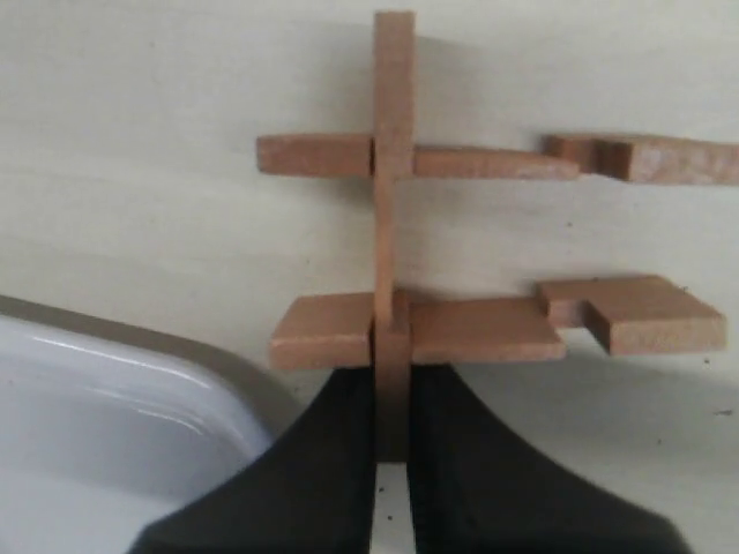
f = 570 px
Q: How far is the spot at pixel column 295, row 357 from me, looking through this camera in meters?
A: 0.096 m
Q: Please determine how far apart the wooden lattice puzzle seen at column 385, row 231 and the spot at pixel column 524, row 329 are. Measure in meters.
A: 0.033 m
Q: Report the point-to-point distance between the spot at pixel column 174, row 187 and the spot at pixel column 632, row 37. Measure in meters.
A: 0.093 m
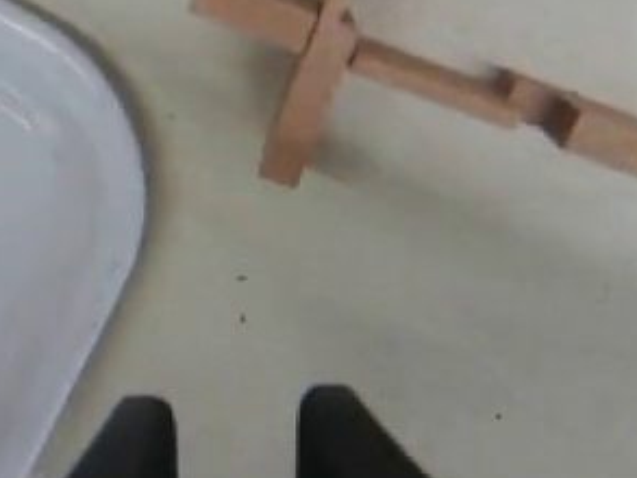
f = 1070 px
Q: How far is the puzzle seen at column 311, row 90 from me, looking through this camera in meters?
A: 0.153 m
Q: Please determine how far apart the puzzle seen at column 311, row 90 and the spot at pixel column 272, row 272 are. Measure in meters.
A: 0.044 m
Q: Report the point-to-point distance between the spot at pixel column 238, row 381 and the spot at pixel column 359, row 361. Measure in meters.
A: 0.022 m
